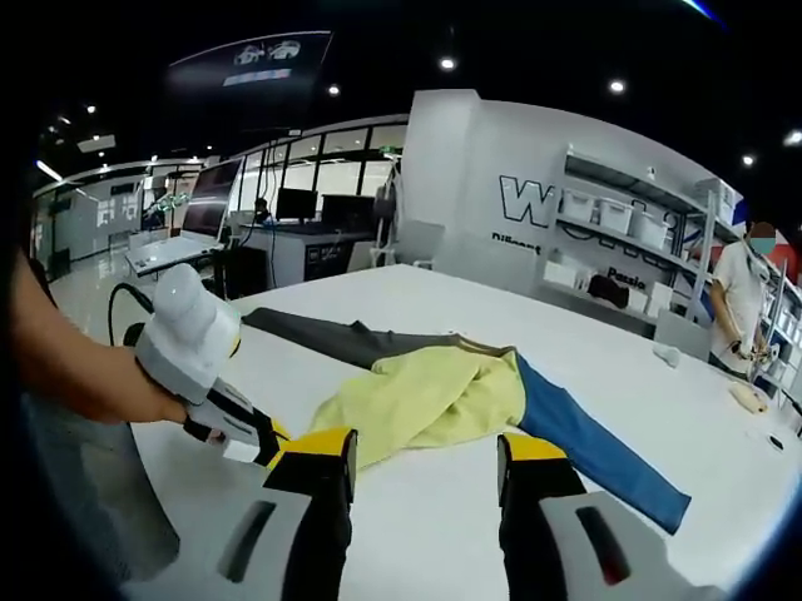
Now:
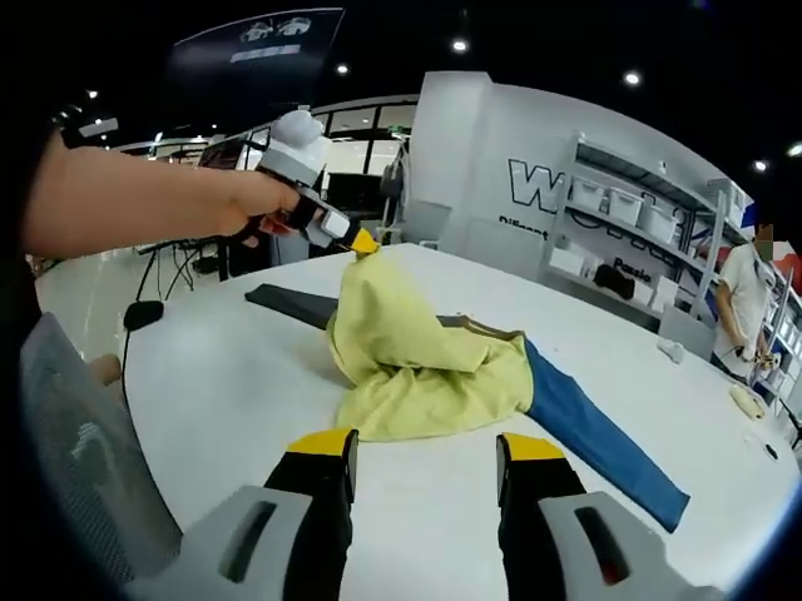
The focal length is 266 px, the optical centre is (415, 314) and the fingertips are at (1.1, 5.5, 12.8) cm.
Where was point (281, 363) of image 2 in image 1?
[277, 383]
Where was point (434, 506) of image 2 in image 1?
[427, 515]
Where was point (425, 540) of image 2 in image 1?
[420, 547]
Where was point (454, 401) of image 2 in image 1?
[444, 416]
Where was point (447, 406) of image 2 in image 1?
[438, 421]
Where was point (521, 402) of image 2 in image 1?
[513, 416]
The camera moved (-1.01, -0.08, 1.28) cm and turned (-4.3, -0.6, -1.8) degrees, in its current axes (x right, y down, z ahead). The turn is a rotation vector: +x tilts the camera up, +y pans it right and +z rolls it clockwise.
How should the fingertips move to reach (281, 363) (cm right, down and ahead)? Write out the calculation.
In image 1: (277, 383)
Lens distortion: too large to triangulate
Depth ≈ 31.7 cm
Right of the camera ≈ -17.9 cm
Down from the camera ≈ 6.6 cm
Offset = (right, down, depth) - fingertips = (-17.9, 6.6, 31.7) - (1.1, 5.5, 12.8) = (-19.0, 1.1, 18.9) cm
Between the fingers? no
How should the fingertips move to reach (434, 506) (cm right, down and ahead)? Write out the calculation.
In image 1: (427, 515)
Lens distortion: too large to triangulate
Depth ≈ 18.6 cm
Right of the camera ≈ 1.6 cm
Down from the camera ≈ 16.7 cm
Offset = (right, down, depth) - fingertips = (1.6, 16.7, 18.6) - (1.1, 5.5, 12.8) = (0.5, 11.2, 5.8) cm
Between the fingers? no
